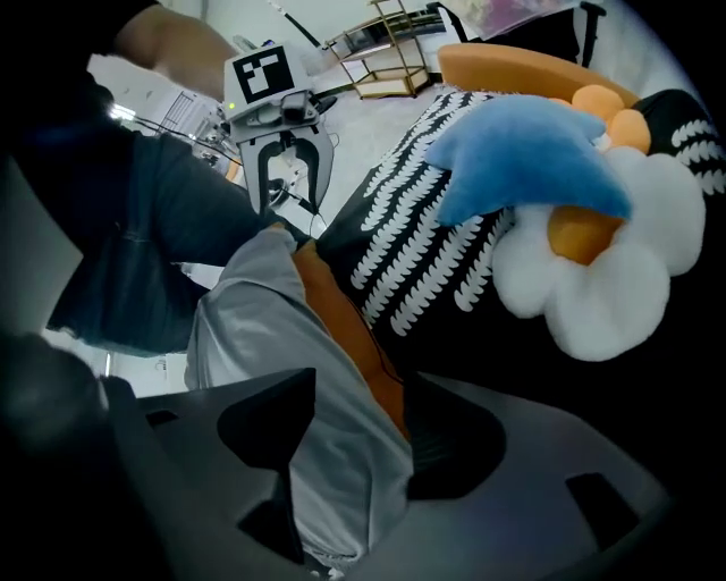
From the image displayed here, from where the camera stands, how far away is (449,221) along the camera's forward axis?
22.0 centimetres

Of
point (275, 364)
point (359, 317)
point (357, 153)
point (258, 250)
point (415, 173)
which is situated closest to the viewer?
point (275, 364)

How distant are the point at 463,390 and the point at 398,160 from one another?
0.510 metres

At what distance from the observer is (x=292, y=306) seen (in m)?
0.179

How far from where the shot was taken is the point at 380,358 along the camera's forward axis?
0.274 metres

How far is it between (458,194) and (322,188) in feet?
0.616

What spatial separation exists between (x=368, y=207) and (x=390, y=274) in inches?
7.63

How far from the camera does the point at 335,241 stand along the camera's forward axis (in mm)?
455

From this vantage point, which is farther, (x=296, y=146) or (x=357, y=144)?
(x=357, y=144)

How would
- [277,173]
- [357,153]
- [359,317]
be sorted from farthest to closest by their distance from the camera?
[277,173] > [357,153] > [359,317]

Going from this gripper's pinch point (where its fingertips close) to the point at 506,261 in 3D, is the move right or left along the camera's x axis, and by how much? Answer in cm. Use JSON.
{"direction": "right", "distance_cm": 23.3}

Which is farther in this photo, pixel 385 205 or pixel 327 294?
pixel 385 205

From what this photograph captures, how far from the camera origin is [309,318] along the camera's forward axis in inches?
7.08

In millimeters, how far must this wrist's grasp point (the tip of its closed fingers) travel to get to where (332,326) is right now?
167

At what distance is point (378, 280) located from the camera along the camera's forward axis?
1.185ft

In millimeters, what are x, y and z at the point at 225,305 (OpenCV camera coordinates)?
(-186, 22, 199)

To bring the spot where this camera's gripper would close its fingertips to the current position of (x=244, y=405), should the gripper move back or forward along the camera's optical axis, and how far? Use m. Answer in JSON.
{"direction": "back", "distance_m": 0.062}

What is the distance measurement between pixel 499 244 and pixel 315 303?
0.329 metres

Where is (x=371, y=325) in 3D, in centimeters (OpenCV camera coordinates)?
(2.3, 7.8, 37.0)

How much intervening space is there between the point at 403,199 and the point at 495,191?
0.207 metres

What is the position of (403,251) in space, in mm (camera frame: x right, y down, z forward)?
(86, -78, 341)

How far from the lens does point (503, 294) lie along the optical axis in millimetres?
223

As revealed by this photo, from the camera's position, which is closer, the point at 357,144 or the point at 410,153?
the point at 410,153

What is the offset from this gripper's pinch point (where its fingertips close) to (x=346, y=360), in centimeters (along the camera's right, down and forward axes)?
(-0.8, 1.7, 5.7)

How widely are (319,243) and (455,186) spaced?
0.388m

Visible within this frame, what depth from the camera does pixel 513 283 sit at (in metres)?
0.206

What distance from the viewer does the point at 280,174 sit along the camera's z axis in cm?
161.9
